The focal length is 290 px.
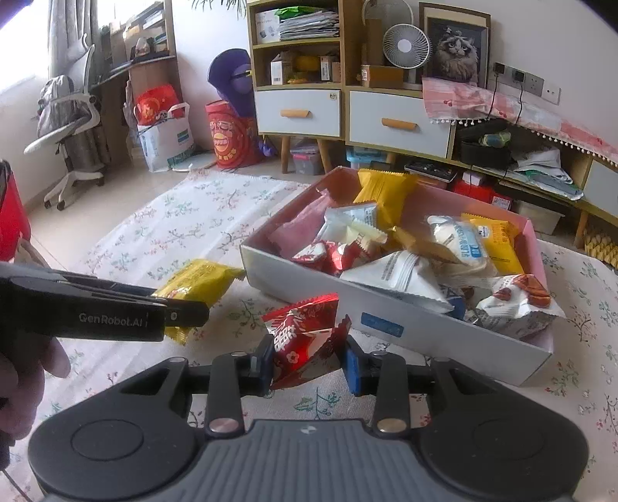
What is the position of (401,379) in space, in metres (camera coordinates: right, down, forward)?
(0.027, 0.031, 0.078)

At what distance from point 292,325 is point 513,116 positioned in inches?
39.19

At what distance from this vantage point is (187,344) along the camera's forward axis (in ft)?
0.706

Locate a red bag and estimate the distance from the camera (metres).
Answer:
(228, 135), 1.220 metres

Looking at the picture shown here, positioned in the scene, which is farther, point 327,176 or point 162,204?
point 162,204

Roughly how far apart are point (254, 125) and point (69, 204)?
52.18 inches

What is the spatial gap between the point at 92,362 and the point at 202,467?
0.242 meters

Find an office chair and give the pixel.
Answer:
(73, 124)

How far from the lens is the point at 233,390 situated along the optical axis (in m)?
0.072

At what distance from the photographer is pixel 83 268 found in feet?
0.989

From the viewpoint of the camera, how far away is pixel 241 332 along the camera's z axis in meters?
0.224

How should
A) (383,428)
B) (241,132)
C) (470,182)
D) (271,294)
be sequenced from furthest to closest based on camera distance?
(241,132) → (470,182) → (271,294) → (383,428)

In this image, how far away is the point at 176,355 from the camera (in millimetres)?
207

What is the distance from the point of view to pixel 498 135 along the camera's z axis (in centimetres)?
69.8

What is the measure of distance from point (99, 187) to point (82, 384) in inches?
72.87

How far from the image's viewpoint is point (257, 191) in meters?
0.411

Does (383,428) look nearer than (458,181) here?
Yes

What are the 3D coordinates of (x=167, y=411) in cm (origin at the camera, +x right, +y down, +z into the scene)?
(-3.4, 3.3, 5.7)

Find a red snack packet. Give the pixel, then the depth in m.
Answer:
(305, 340), 0.123 m

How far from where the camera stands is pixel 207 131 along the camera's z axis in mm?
1462
